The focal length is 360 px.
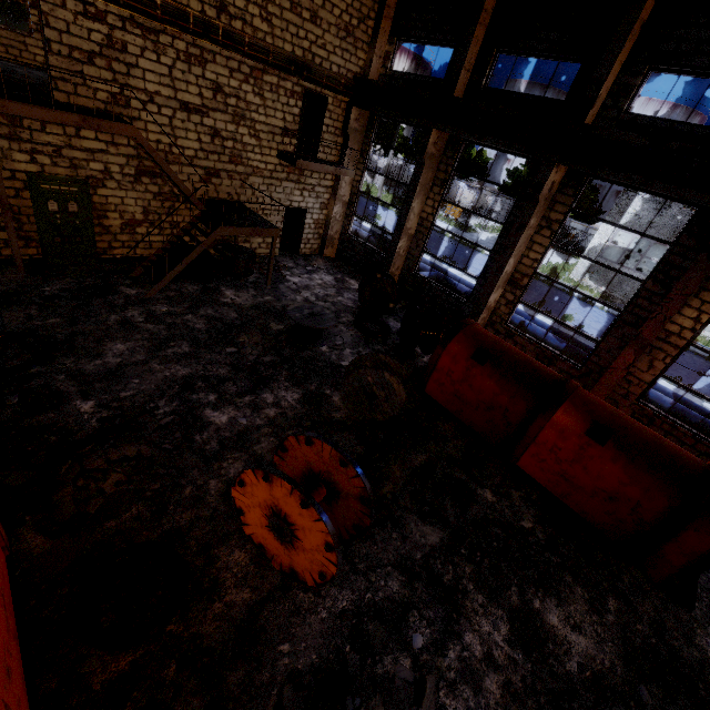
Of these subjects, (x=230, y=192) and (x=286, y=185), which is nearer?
(x=230, y=192)

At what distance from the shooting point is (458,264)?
26.2 meters

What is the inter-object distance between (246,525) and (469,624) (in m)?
3.86

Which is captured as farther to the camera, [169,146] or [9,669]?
[169,146]

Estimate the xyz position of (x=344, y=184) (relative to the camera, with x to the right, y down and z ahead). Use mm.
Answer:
(-489, -7907, 16484)

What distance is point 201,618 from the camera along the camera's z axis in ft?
15.5

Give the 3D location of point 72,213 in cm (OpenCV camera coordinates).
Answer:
(-830, -416, 1044)

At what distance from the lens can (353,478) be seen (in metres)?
5.19

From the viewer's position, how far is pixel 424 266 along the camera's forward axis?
61.2ft

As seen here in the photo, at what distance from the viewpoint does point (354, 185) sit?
16688mm

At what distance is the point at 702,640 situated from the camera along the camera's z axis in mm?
6352

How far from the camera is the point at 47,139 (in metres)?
9.64

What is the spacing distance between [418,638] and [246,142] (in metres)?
15.1

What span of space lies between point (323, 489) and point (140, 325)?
7.18 meters

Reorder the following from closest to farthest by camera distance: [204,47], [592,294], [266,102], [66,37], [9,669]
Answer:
1. [9,669]
2. [66,37]
3. [204,47]
4. [266,102]
5. [592,294]

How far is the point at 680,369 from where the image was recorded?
1980 centimetres

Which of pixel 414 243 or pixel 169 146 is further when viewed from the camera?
pixel 414 243

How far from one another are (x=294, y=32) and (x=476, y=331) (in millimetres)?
11898

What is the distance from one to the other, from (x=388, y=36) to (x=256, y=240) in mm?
9494

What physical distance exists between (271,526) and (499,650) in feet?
13.3

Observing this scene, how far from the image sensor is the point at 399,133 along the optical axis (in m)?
55.4

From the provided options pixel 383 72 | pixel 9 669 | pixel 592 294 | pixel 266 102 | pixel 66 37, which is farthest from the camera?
pixel 592 294

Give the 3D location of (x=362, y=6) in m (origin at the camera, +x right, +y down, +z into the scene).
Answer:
(0.27, -12.83, 13.05)
